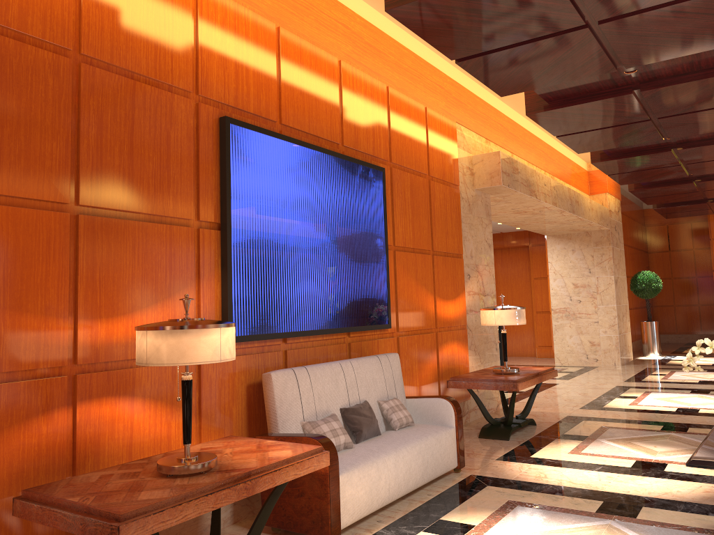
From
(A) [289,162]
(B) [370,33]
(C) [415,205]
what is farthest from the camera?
(C) [415,205]

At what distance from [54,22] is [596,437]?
5.64 meters

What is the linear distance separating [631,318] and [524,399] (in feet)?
27.1

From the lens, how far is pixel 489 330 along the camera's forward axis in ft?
25.1

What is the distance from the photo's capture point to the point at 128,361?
10.9 feet

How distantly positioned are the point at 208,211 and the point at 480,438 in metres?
3.75

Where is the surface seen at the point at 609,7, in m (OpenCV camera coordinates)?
(1.70, -1.59, 4.17)

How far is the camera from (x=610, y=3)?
4.12m

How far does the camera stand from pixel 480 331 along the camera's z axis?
742 centimetres

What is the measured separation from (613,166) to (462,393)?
457 centimetres

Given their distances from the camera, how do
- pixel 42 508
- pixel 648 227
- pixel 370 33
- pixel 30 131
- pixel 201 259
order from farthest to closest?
pixel 648 227
pixel 370 33
pixel 201 259
pixel 30 131
pixel 42 508

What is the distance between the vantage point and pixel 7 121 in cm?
287

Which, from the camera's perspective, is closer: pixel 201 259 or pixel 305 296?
pixel 201 259

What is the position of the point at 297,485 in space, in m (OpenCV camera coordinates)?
(-0.34, 1.41, 3.57)

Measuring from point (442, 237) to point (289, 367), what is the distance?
283 centimetres

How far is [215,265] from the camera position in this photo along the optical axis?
3.87m

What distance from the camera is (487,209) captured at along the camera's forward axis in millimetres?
7940

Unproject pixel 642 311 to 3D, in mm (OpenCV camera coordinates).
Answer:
(7755, 1855, 16780)

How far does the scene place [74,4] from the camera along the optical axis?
3.23 meters

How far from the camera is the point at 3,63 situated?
2.87 m

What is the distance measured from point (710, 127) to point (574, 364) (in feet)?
22.2

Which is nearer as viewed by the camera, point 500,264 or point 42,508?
point 42,508

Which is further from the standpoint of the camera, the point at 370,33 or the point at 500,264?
the point at 500,264
